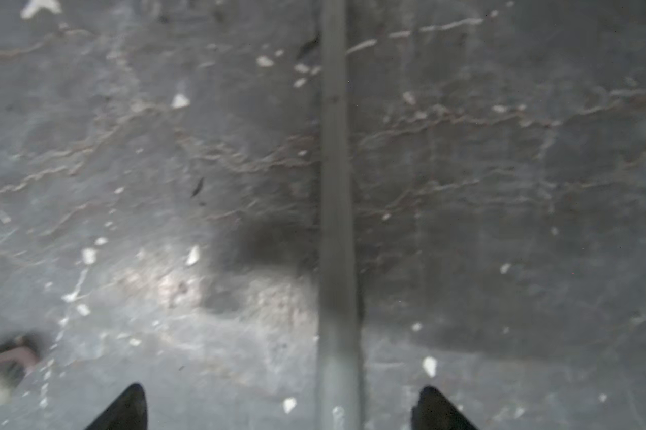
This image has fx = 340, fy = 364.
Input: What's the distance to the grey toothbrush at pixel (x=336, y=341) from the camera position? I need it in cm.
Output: about 11.4cm
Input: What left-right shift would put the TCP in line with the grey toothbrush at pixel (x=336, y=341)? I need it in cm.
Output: right by 1.6cm
